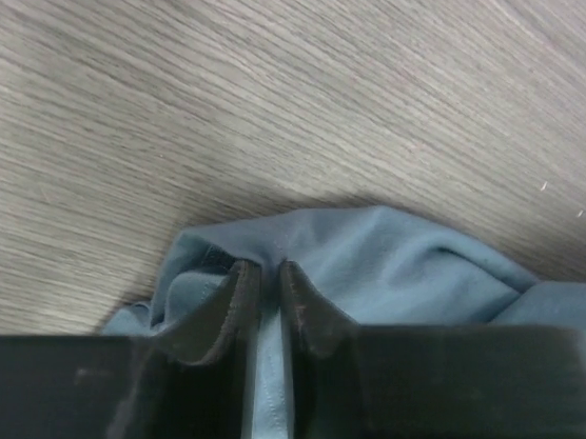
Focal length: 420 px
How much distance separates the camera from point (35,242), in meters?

About 0.146 meters.

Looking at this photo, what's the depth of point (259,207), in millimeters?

About 168 millimeters.

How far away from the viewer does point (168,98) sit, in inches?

About 5.7 inches.

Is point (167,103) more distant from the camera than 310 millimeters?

No.

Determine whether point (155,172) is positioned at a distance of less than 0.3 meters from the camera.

Yes.

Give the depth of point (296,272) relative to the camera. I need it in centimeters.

About 13.0 centimeters.

